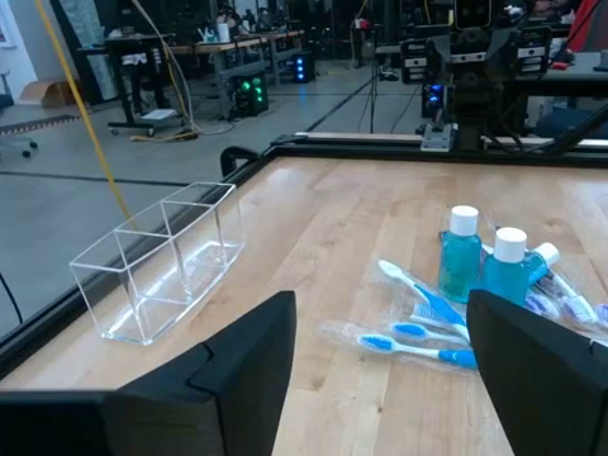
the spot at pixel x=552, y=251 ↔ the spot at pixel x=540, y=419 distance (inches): 13.3
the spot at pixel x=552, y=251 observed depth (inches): 13.9
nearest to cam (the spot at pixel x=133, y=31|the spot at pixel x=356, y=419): spot at pixel x=356, y=419
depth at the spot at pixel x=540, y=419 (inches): 2.7
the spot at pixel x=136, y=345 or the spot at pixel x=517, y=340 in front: spot at pixel x=517, y=340
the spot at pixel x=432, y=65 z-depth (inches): 20.9
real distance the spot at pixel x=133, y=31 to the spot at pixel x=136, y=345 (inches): 181.3
